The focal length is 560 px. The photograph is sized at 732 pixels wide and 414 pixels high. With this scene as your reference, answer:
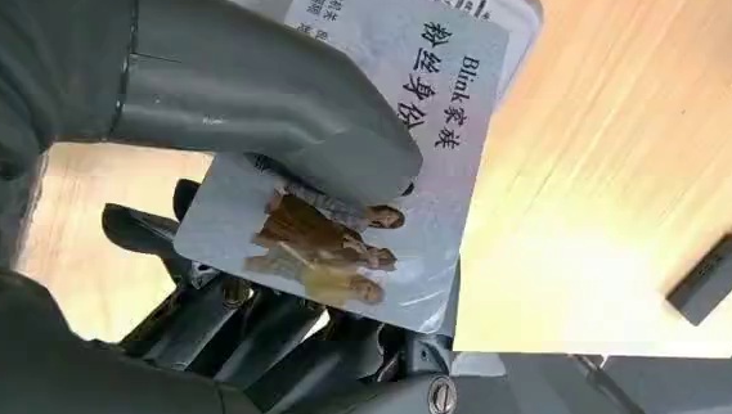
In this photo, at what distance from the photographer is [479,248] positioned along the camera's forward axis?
292 millimetres

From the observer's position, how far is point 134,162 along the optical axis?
190 mm

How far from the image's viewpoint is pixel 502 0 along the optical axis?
182mm

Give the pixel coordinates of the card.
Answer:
(444, 194)

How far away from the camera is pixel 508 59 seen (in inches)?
7.72

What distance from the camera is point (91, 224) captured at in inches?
7.69
